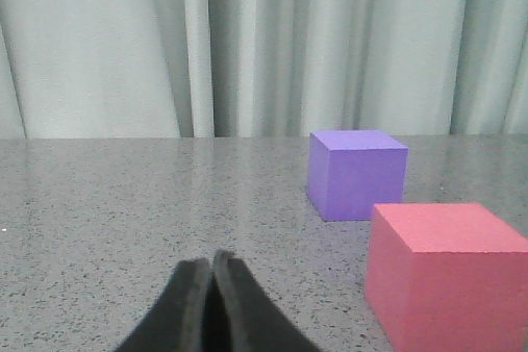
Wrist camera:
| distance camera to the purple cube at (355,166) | 393 mm |
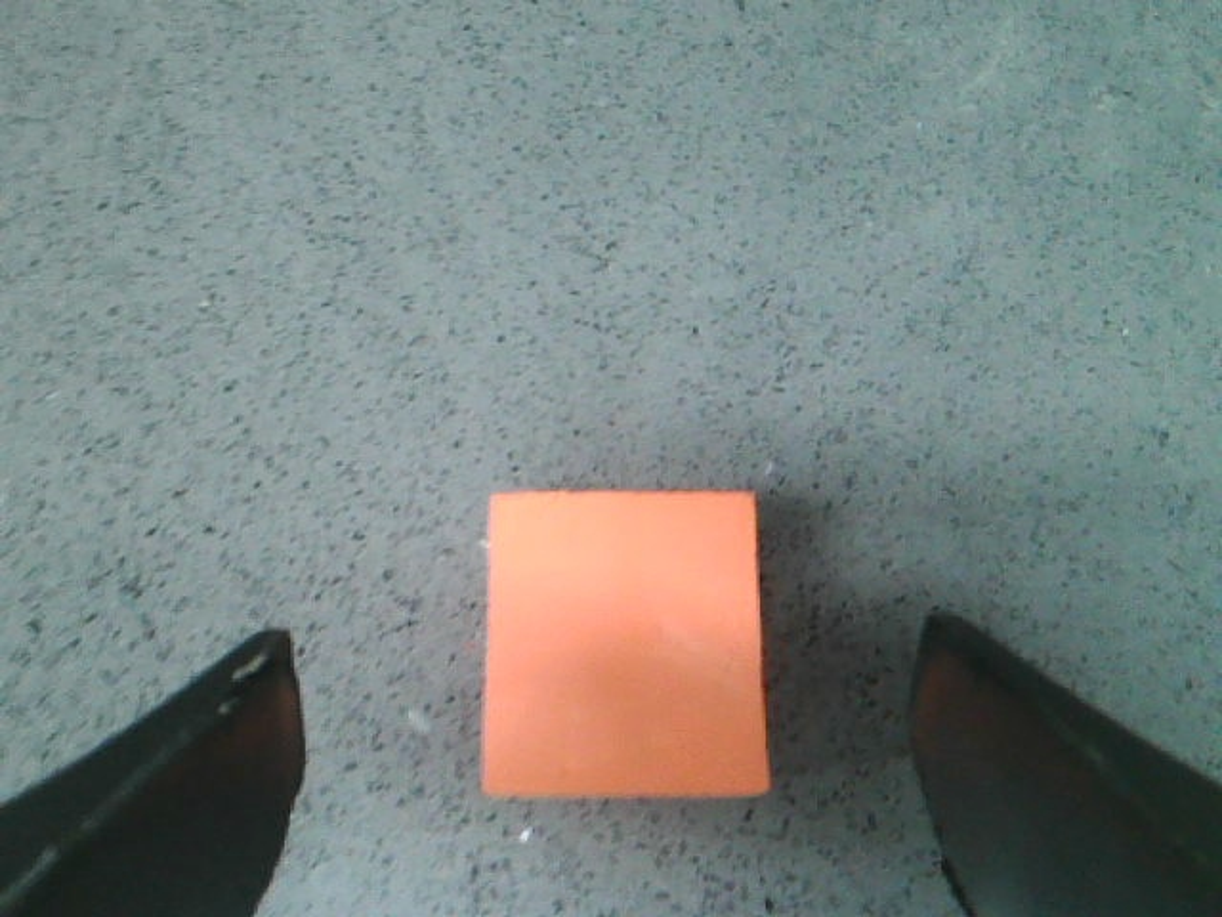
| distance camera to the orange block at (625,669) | 197 mm |
